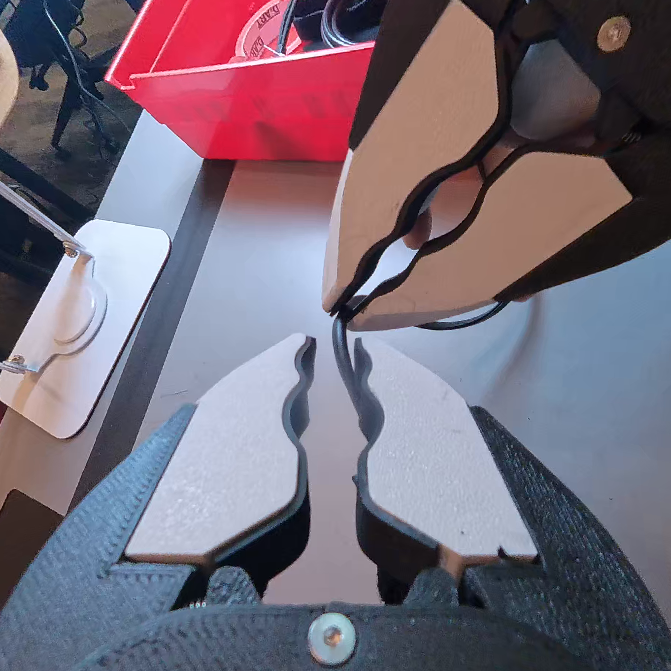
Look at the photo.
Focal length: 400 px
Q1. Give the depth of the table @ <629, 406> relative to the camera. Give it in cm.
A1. 21 cm from the camera.

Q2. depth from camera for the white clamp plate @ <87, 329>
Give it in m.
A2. The depth is 0.40 m.

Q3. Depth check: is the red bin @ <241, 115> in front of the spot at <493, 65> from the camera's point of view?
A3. no

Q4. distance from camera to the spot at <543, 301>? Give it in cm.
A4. Depth: 25 cm.

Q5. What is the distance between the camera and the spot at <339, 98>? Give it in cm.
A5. 28 cm from the camera.

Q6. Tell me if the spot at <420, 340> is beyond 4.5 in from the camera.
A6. yes

